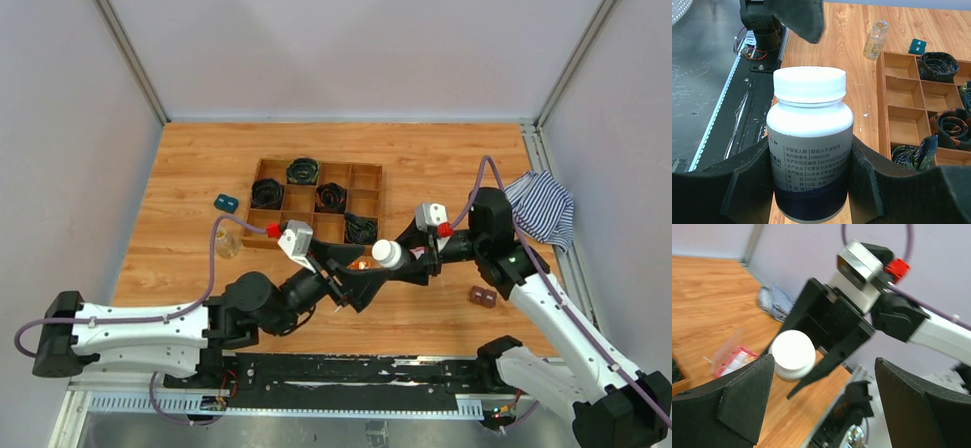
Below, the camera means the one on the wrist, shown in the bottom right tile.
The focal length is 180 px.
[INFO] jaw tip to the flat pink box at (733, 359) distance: 38.7 centimeters
